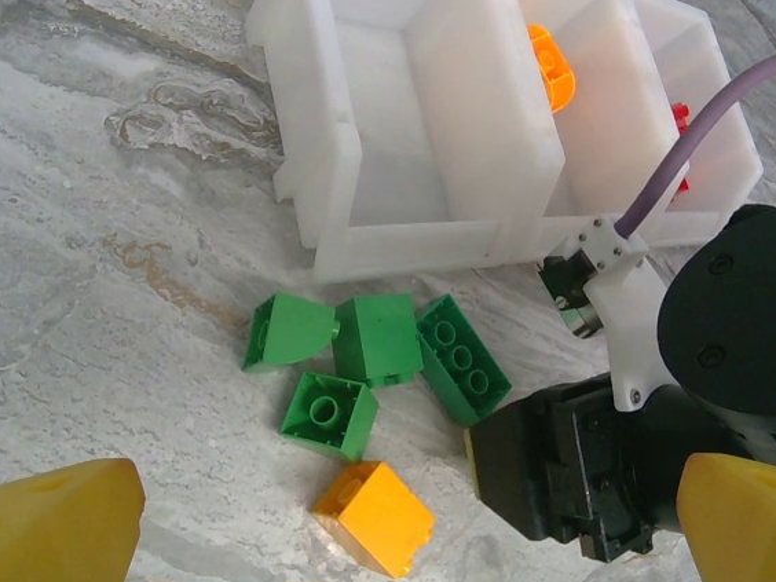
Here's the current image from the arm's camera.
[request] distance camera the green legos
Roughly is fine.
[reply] 252 mm
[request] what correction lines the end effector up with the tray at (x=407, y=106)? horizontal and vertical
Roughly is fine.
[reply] right: 0 mm, up: 27 mm
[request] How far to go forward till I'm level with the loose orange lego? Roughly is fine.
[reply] 96 mm
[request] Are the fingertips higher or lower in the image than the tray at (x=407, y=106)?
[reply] lower
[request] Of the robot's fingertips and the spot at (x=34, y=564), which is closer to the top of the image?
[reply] the robot's fingertips
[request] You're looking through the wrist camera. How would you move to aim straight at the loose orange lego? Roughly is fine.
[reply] left: 14 mm, down: 117 mm
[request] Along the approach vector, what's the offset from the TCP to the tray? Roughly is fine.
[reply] 288 mm
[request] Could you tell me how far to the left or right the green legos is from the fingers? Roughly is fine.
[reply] left: 14 mm
